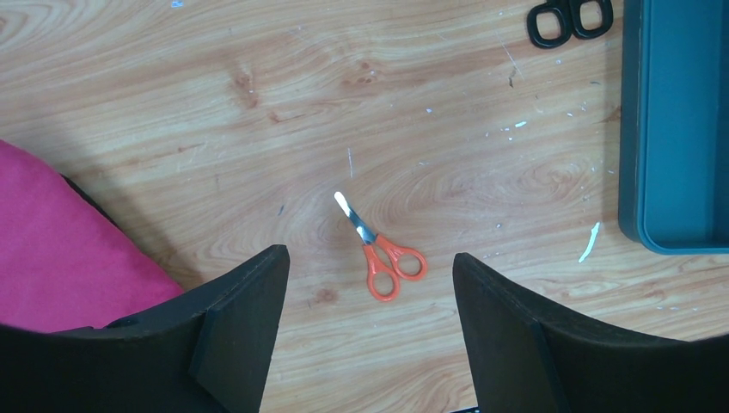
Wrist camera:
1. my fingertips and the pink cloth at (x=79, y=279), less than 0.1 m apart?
nope
